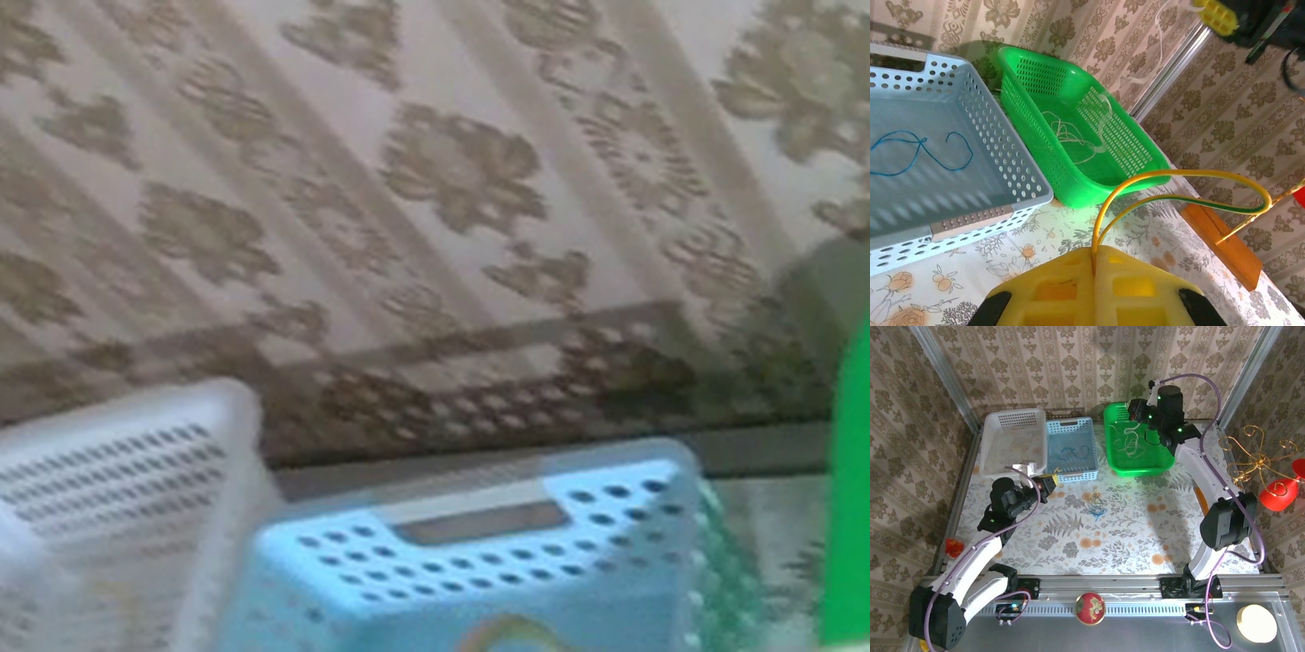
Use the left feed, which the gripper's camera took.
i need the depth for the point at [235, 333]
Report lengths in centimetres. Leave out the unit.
62.1
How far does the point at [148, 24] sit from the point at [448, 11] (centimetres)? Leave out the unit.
11.8
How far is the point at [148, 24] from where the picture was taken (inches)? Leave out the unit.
17.9
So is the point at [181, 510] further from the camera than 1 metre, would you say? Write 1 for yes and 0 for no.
0
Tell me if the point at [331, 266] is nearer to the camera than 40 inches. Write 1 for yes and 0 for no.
1
